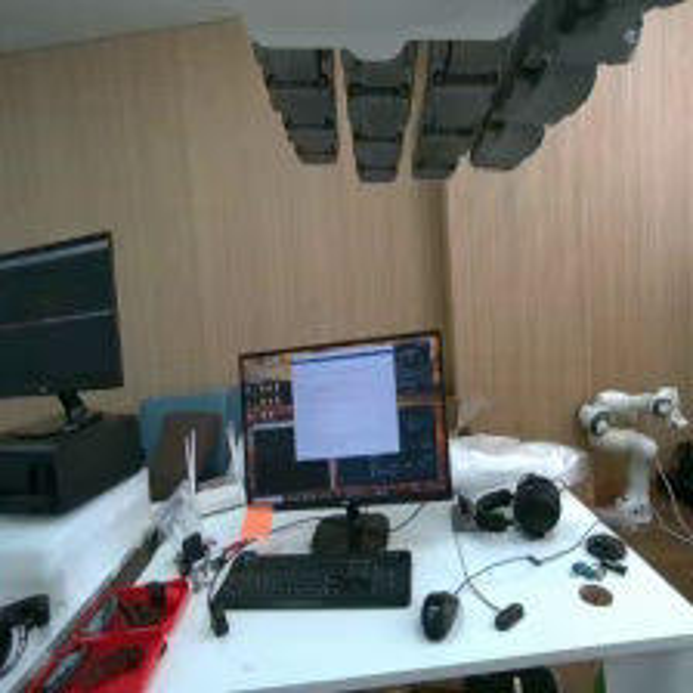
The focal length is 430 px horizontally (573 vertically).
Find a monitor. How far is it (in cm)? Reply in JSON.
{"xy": [351, 428], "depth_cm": 110.1}
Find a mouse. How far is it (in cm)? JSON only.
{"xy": [437, 614], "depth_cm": 78.8}
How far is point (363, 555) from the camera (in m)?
1.020
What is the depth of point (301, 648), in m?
0.802
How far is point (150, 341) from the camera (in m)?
2.844
